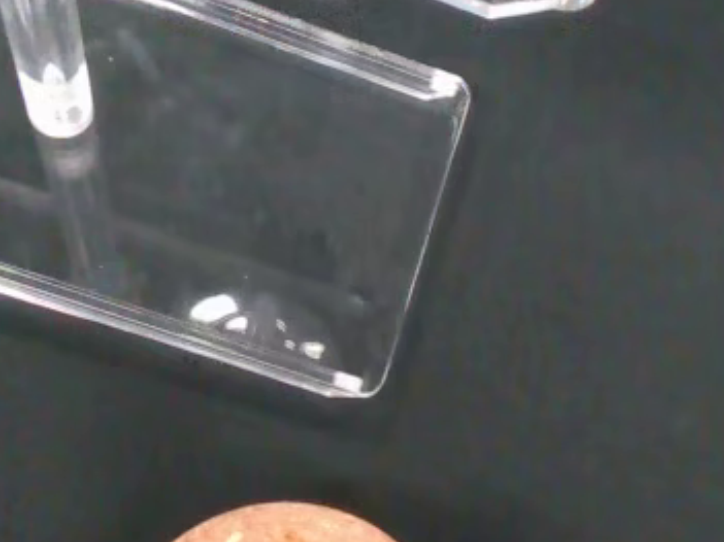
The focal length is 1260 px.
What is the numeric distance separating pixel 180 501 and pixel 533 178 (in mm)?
128

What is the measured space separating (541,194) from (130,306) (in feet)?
0.372

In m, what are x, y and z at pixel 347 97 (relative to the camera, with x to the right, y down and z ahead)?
(-0.004, -0.047, 0.344)

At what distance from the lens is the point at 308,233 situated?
0.329 metres

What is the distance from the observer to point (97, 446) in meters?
0.305

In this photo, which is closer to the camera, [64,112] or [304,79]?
[64,112]

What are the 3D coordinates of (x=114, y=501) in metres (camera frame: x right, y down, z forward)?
(-0.059, 0.055, 0.301)

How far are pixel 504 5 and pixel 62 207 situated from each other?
18.6 cm

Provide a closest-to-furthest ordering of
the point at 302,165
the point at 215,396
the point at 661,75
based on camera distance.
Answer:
the point at 215,396, the point at 302,165, the point at 661,75

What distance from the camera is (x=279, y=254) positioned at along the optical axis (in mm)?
326

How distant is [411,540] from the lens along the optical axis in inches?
12.08

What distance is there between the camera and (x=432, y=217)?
0.336 meters

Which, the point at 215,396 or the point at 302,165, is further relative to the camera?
the point at 302,165

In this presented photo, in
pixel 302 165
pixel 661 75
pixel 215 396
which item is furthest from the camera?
pixel 661 75

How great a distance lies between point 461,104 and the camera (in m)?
0.348

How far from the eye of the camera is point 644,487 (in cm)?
31.9

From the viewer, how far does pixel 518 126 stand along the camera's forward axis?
1.145 feet

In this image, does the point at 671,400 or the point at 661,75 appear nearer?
the point at 671,400

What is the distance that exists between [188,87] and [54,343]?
77mm

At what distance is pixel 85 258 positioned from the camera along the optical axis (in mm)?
319

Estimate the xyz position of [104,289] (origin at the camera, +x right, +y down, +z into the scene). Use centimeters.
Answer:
(-6.4, 0.5, 31.7)

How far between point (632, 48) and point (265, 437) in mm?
155

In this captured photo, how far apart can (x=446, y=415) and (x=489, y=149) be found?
0.251 feet
